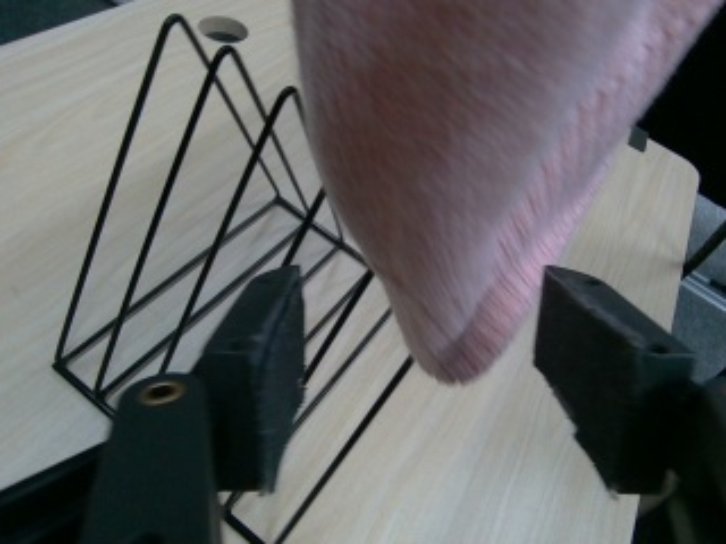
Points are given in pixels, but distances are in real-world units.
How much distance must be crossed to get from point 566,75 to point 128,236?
0.324 metres

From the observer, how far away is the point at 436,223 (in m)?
0.089

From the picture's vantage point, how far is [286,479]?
0.275m

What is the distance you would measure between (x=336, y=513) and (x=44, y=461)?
153 millimetres

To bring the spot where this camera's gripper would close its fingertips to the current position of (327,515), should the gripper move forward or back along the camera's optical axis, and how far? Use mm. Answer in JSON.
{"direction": "forward", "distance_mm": 157}

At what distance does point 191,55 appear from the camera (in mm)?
462

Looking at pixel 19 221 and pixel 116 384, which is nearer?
pixel 116 384

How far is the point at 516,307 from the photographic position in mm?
102

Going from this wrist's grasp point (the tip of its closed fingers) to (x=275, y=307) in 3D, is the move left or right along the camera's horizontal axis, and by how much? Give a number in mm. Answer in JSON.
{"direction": "left", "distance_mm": 29}

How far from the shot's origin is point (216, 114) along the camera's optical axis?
42.6cm

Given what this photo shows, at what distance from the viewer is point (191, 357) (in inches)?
11.84

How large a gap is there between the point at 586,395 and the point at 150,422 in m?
0.069

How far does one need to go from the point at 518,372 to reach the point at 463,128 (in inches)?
11.86

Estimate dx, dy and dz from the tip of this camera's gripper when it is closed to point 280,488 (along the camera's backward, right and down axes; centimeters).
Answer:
(-15.8, -5.9, 11.3)

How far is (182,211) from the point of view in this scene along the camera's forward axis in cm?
36.0

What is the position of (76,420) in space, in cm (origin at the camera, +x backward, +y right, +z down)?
(-26.5, -15.3, 7.9)

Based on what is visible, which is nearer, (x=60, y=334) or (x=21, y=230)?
(x=60, y=334)

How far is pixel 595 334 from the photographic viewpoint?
3.16 inches

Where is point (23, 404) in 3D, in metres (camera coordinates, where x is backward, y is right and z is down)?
(-0.264, -0.180, 0.070)

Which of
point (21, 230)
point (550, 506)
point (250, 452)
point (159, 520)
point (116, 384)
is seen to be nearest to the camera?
point (159, 520)

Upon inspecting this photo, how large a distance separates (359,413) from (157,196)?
214 millimetres

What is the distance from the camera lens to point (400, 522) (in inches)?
10.83

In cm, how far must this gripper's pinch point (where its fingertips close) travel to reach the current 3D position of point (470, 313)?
1.5

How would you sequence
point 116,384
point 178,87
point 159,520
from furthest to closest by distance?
point 178,87 → point 116,384 → point 159,520

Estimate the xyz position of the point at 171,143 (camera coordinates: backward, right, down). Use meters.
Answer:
(-0.394, -0.152, -0.102)

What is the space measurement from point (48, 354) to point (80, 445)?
58mm

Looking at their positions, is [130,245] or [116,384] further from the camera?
[130,245]
